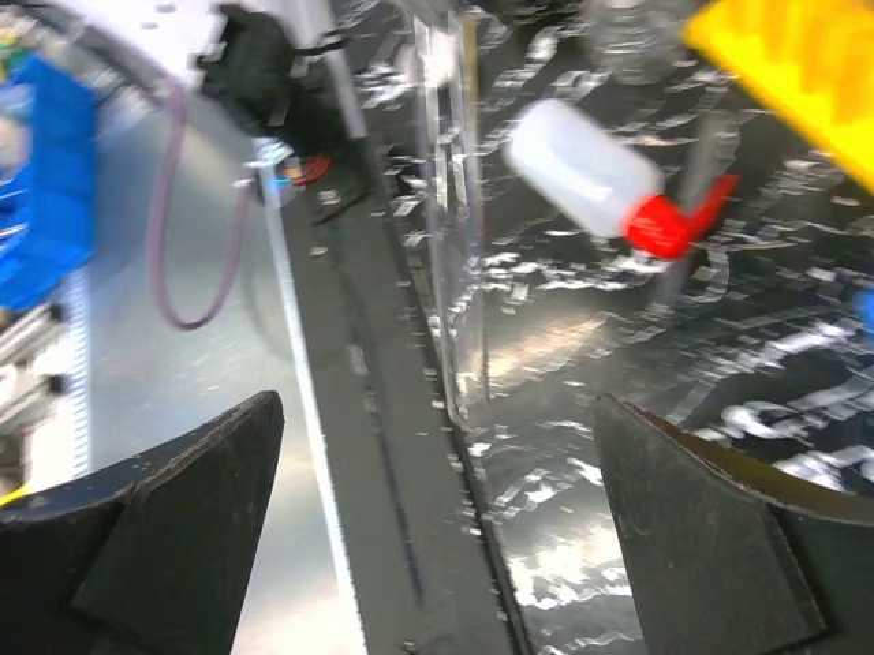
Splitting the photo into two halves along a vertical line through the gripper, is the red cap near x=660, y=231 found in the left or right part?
right
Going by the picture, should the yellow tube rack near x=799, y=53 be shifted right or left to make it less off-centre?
left
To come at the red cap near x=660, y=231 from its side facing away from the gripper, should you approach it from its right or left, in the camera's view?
right
